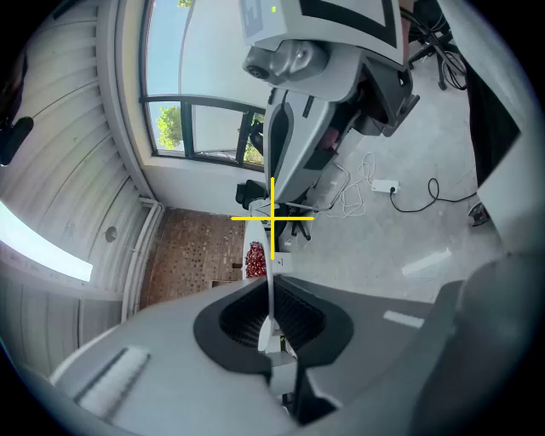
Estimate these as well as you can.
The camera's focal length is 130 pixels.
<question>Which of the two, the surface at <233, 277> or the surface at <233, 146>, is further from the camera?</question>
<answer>the surface at <233, 277></answer>
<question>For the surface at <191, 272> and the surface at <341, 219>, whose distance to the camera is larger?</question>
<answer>the surface at <191, 272></answer>
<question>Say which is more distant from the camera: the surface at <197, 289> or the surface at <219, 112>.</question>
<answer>the surface at <197, 289></answer>
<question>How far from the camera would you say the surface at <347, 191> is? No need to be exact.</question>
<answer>122 centimetres</answer>
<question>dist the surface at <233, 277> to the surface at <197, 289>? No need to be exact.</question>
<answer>64 centimetres</answer>
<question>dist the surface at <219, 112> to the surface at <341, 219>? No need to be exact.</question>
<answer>196 centimetres</answer>
